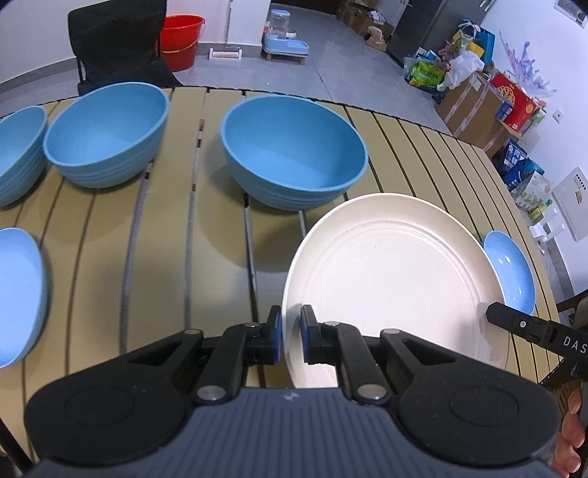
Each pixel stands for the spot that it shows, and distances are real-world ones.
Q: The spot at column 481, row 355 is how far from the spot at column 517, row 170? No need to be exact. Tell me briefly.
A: roughly 195 centimeters
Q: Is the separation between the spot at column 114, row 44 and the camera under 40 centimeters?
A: No.
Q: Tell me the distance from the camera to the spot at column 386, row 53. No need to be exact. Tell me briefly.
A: 228 centimeters.
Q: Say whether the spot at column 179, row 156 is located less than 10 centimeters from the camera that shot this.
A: No.
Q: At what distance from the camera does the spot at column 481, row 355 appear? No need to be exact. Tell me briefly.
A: Around 17 centimeters.
